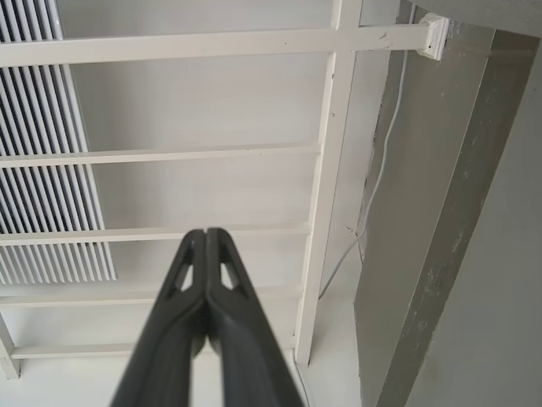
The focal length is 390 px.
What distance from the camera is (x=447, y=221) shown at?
2.502ft

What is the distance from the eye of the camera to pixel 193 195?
1.089 m

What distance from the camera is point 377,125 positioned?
1.000m

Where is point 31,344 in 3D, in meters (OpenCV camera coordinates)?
(-0.697, 0.417, 1.007)

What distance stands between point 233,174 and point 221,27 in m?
0.378

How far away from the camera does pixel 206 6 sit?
862 mm

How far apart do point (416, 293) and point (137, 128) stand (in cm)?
75.3

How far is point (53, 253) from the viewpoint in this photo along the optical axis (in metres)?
0.913

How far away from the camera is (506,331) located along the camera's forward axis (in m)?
0.711

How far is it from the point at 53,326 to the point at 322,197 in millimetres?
852

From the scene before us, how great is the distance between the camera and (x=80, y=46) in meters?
0.629

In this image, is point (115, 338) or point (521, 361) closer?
point (521, 361)

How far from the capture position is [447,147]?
723 millimetres

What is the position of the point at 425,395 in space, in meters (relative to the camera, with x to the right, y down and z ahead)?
(0.353, 0.445, 0.955)

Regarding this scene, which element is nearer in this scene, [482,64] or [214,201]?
[482,64]

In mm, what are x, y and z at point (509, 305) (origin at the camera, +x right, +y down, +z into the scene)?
(386, 168, 705)

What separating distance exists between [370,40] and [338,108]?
12.3cm

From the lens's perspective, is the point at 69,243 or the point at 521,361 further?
the point at 69,243

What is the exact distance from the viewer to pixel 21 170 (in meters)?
0.796

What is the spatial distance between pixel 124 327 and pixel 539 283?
956 millimetres

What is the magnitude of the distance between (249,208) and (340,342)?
46.9 cm
